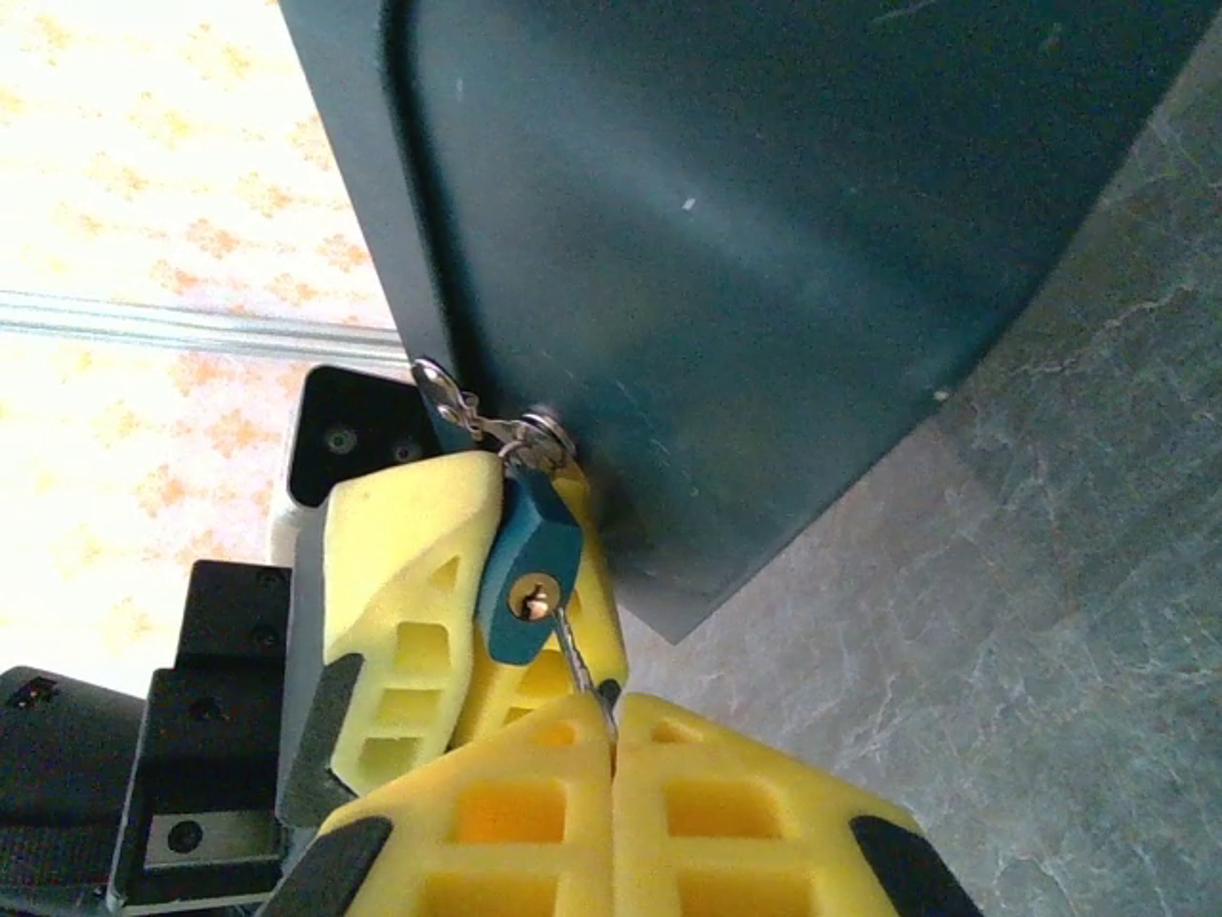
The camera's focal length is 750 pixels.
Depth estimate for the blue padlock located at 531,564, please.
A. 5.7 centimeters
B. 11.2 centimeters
B
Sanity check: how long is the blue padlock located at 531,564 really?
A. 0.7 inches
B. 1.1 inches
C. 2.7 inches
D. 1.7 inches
B
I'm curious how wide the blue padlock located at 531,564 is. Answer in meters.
0.013 meters.
